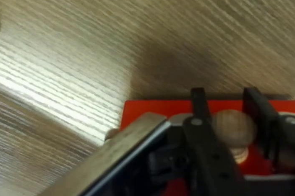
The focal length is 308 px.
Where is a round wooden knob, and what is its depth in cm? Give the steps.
Pixel: (234, 128)
Edge pixels: (221, 110), (248, 146)
Apparent size = sqrt((248 - 221)**2 + (146 - 110)**2) = 45 px
True size ~ 2.1 cm
Depth = focal length * true size / apparent size = 308 * 2.1 / 45 = 14.4 cm
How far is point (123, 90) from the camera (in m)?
0.207
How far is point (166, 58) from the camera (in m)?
0.194
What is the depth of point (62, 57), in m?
0.194
